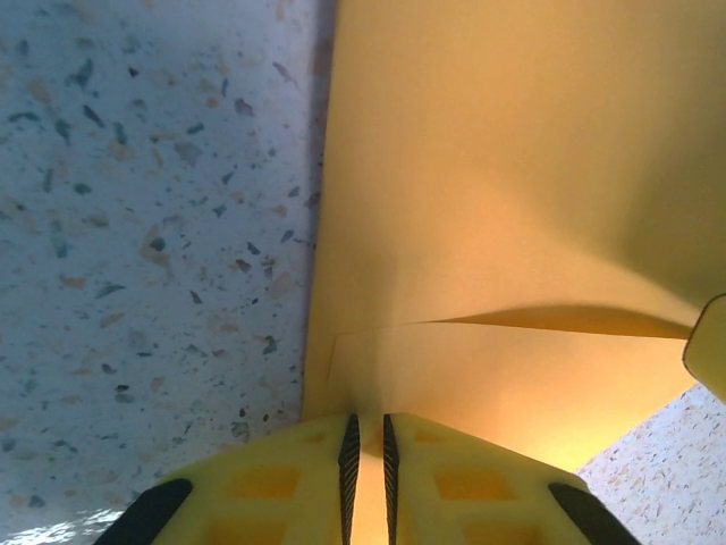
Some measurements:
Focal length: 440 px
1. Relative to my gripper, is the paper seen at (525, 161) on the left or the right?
right
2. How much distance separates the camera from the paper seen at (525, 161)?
about 8 cm
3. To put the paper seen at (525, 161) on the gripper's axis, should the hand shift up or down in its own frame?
up
